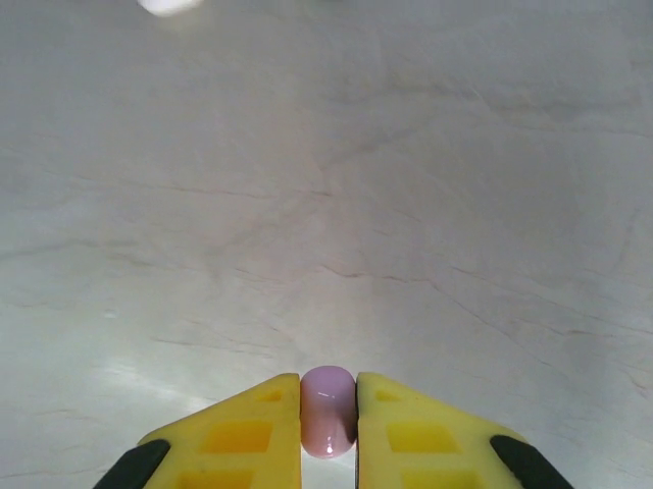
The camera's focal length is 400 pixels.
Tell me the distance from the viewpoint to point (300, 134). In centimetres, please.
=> I'd estimate 25.8 cm.
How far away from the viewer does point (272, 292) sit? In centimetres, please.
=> About 25.5 cm.
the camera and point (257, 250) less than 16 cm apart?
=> No
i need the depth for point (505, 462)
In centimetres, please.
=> I'd say 5.6 cm.
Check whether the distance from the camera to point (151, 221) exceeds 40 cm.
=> No
